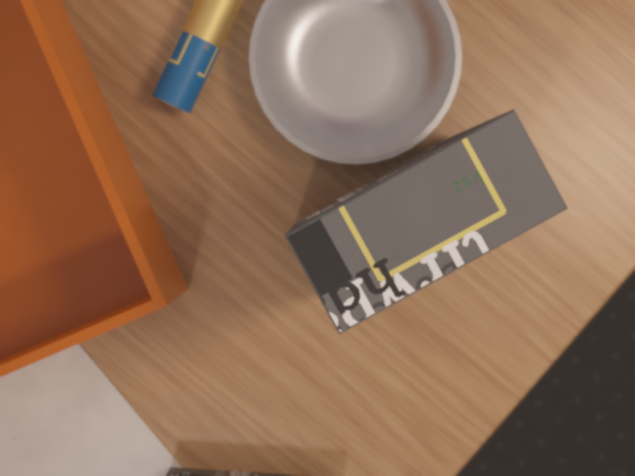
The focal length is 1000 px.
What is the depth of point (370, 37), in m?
0.506
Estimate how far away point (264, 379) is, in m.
0.518
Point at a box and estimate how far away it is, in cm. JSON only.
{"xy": [425, 220], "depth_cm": 35.2}
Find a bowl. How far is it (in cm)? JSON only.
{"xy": [355, 73], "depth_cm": 50.7}
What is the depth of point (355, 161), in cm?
49.2
